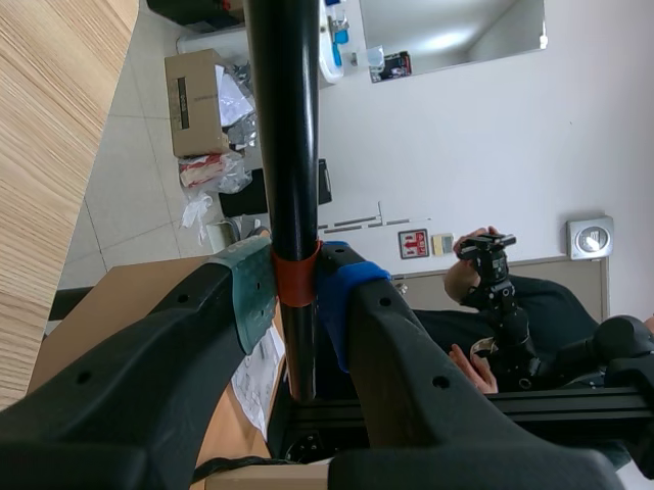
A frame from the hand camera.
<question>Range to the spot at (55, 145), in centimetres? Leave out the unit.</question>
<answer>33.3</answer>
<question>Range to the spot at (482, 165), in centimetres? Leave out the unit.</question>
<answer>211.0</answer>
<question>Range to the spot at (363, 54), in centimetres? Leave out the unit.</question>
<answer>200.9</answer>
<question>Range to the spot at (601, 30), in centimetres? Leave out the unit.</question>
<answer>189.9</answer>
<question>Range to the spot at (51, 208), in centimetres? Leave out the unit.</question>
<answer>32.2</answer>
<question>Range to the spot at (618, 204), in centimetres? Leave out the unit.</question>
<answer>206.9</answer>
